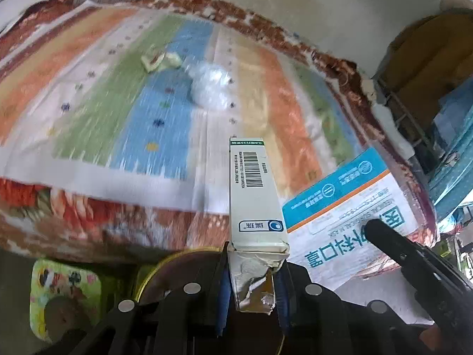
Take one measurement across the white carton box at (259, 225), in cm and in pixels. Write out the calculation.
Actual size ≈ 2.3 cm
Edge pixels: (230, 225), (285, 226)
Size in the image = √((285 - 230)² + (226 - 225)²) = 55 px
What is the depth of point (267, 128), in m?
0.47
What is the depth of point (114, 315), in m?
0.06
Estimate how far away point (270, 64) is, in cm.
71.0
